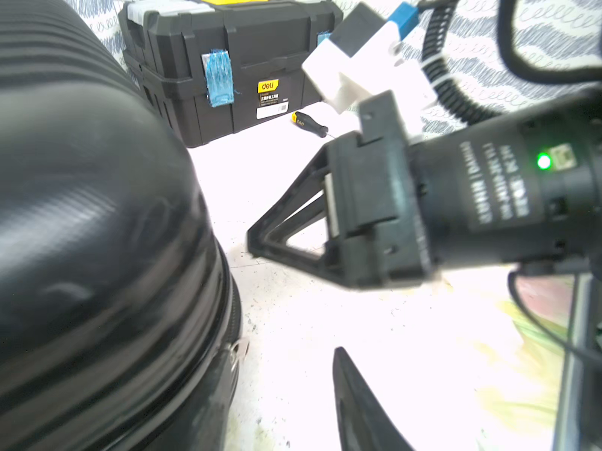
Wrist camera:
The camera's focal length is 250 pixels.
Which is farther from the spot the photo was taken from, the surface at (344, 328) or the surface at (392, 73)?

The surface at (344, 328)

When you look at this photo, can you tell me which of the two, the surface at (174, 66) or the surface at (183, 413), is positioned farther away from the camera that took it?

The surface at (174, 66)

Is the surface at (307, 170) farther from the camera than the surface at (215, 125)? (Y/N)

N

